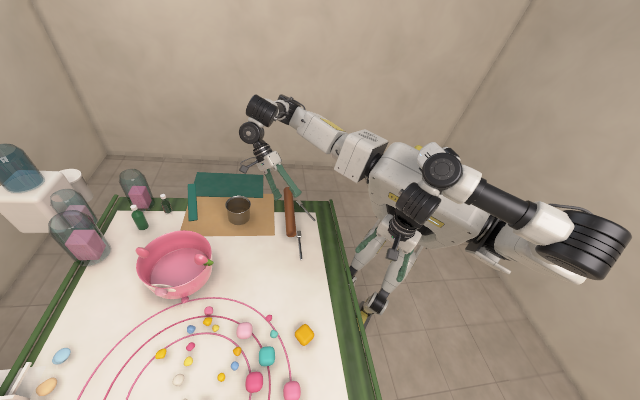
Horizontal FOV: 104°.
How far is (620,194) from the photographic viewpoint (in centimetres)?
153.4

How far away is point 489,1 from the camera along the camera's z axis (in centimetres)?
203.2

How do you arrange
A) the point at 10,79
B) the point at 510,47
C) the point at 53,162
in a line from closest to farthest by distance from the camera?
1. the point at 10,79
2. the point at 53,162
3. the point at 510,47

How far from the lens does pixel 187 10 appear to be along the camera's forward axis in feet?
5.908

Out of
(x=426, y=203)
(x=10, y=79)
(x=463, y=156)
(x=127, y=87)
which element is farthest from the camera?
(x=463, y=156)

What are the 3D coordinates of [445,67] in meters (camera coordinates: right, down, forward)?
(1.179, -1.245, 2.365)

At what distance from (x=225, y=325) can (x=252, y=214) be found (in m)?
0.553

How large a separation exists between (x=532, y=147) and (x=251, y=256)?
232.2 centimetres

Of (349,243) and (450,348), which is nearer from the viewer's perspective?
(450,348)

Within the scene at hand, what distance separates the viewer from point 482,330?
6.247ft

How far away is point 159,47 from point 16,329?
2.025m

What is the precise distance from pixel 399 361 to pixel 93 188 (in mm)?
2794

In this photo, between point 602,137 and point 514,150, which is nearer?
point 602,137

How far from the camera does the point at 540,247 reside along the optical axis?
19.29 inches

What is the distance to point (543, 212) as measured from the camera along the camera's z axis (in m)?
0.468

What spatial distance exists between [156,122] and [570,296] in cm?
361.4

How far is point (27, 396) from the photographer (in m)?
0.720

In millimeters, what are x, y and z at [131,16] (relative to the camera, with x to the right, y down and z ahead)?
(-1333, -1297, 1780)

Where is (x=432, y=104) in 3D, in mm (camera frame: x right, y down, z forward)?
(1173, -996, 2625)

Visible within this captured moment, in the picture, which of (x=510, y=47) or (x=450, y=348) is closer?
(x=450, y=348)

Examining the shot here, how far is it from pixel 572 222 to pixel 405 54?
2.233m

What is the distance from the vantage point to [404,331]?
1.794 meters

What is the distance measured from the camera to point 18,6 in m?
1.571
